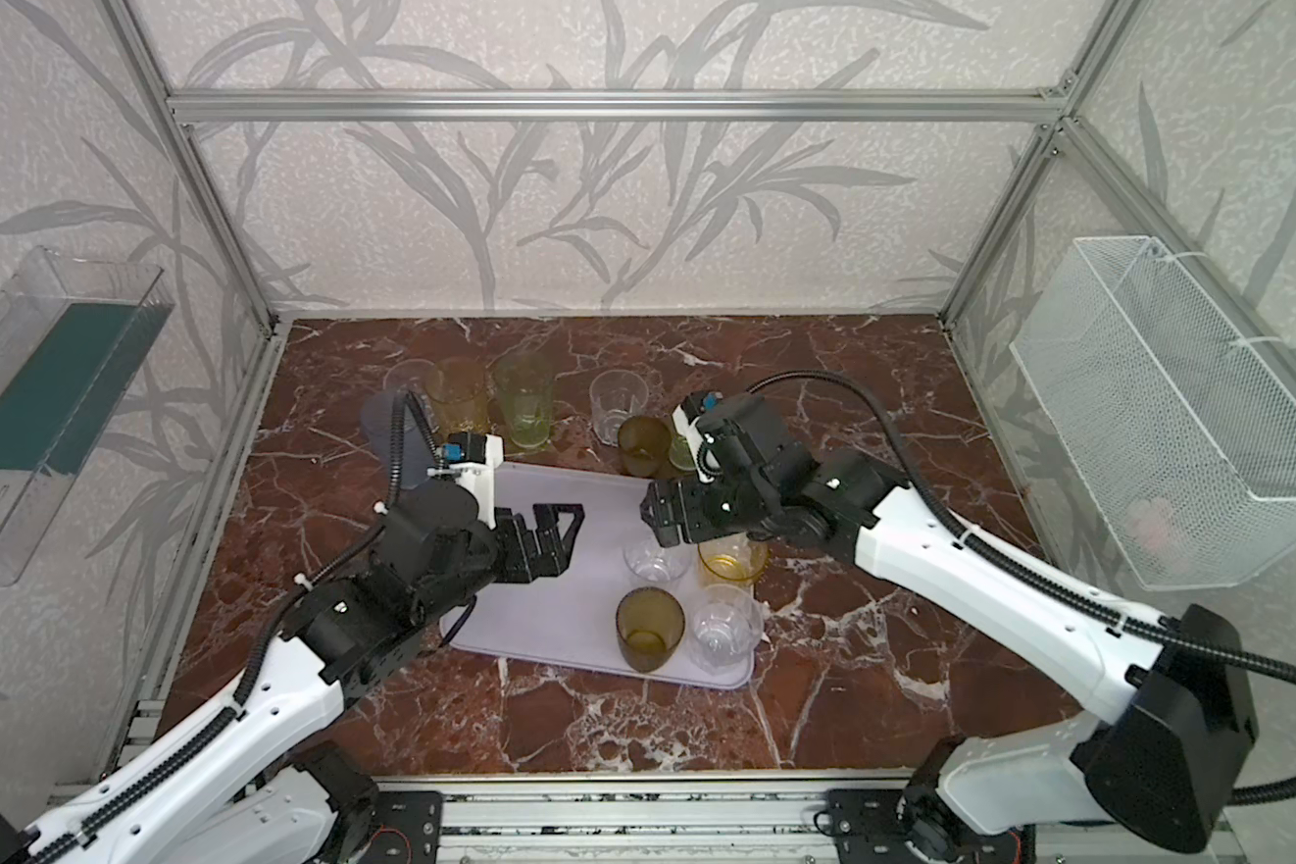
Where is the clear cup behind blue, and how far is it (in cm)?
(424, 377), 105.0 cm
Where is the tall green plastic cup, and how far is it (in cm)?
(528, 428), 101.4 cm
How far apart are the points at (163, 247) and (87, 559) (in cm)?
42.3
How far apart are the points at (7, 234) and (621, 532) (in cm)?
72.7
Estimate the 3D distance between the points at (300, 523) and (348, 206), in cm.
48.2
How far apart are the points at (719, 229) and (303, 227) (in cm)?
66.1
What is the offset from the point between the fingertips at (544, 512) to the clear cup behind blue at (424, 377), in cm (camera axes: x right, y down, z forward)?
-18.7, -14.5, 28.5
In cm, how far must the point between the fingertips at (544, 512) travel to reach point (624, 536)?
15.7
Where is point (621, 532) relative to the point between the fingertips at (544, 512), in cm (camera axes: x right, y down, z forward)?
8.8, 4.6, 12.2
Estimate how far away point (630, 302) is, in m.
1.274
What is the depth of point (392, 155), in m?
1.048
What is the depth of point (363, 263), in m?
1.205
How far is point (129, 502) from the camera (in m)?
0.924
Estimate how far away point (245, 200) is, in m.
1.099
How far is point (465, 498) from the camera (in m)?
0.593
